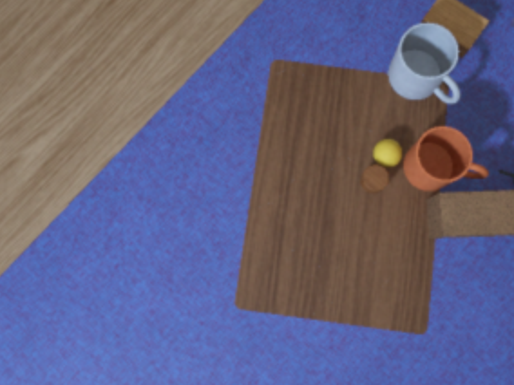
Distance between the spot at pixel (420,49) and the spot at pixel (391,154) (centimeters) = 18.7
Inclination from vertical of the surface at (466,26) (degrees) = 90
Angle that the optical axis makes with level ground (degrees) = 82
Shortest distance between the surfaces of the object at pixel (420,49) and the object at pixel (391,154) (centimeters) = 7.7
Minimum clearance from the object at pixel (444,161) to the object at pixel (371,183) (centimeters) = 3.2
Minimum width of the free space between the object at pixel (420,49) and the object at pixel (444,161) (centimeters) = 5.3
